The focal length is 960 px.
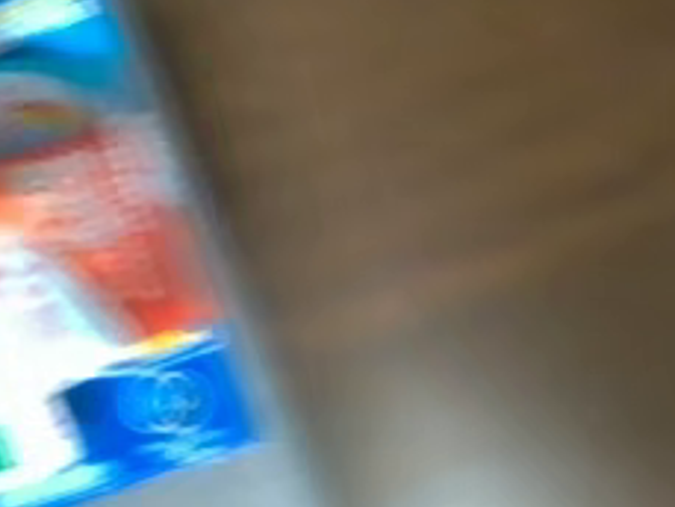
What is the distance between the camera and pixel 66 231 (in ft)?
0.870

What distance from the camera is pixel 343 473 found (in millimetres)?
359

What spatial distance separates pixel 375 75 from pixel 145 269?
117 mm

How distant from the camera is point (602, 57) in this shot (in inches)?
13.50

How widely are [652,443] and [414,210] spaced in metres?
0.117

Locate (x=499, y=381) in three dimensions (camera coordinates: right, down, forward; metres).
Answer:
(0.056, 0.045, 0.356)

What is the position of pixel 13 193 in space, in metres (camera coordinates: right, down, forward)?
(-0.092, -0.017, 0.261)

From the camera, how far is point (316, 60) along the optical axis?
342 mm

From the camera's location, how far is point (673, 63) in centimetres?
34.3

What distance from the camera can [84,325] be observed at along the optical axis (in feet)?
0.871

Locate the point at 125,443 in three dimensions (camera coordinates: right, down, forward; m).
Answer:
(-0.072, 0.064, 0.320)

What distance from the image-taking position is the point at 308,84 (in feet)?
1.124

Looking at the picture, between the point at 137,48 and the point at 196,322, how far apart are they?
0.114m

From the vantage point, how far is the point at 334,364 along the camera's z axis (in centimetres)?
35.5

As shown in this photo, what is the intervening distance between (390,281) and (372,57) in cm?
8.0

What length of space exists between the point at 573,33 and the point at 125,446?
0.686ft

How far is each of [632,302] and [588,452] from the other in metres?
0.056

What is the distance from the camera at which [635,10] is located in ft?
1.119
